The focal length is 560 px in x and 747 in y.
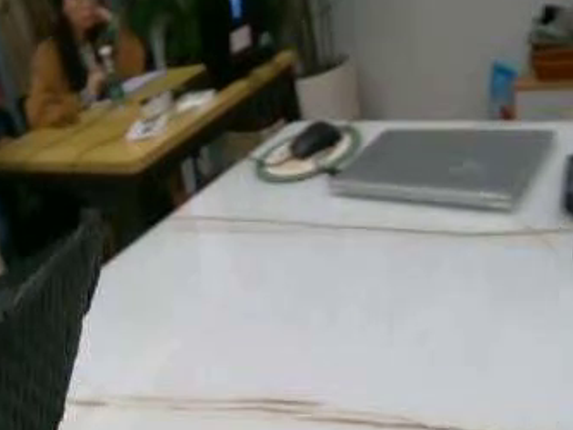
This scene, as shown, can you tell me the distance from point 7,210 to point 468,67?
7.113 ft

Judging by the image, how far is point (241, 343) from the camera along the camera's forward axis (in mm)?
684

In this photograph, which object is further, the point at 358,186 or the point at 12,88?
the point at 12,88

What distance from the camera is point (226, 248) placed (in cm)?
89.3

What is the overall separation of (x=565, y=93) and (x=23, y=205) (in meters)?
2.274

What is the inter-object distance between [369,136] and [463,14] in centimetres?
181.4

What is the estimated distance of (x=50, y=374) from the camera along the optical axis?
0.094 meters

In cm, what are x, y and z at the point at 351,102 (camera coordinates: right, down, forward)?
(34.0, -44.0, 290.6)

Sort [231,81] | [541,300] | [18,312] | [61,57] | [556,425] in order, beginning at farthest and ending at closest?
[61,57] → [231,81] → [541,300] → [556,425] → [18,312]

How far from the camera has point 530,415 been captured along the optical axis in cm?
48.1

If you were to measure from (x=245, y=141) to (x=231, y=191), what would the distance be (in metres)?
1.593

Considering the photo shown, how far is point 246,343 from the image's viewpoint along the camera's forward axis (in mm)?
682

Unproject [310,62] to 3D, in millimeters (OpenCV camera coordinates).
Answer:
(128, -609, 2978)

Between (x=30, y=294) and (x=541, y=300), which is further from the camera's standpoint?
(x=541, y=300)

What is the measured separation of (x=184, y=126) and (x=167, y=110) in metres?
0.187

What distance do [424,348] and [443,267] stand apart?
12.5 centimetres

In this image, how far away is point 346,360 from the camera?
60.3cm

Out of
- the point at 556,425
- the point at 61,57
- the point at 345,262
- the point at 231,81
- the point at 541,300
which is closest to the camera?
the point at 556,425

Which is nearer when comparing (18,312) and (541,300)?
(18,312)

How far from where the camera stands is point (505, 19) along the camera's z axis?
2.538m

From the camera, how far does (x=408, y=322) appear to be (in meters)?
0.623

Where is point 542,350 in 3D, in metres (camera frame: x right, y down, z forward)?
(0.248, 0.098, 0.536)

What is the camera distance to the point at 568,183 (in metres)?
0.714
